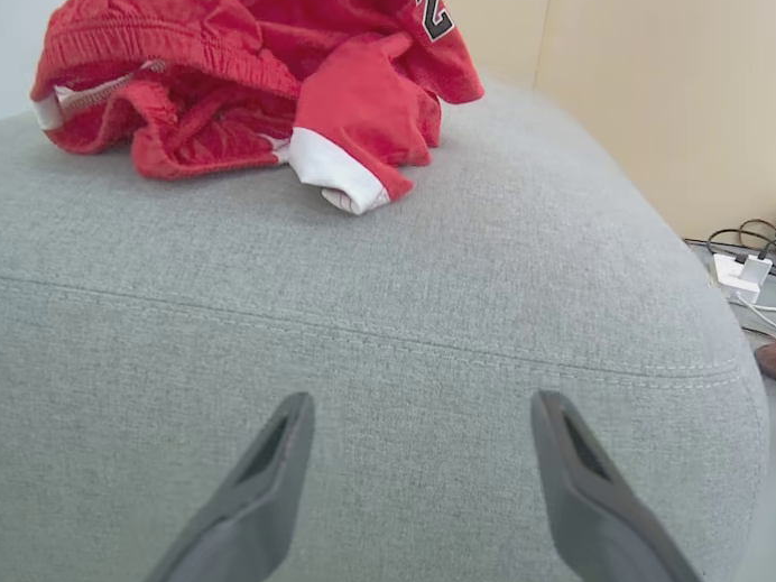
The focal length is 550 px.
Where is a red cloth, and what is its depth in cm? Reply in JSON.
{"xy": [204, 56], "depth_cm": 26.2}
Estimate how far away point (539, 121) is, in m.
0.491
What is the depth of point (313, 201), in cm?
27.3
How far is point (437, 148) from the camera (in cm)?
35.4
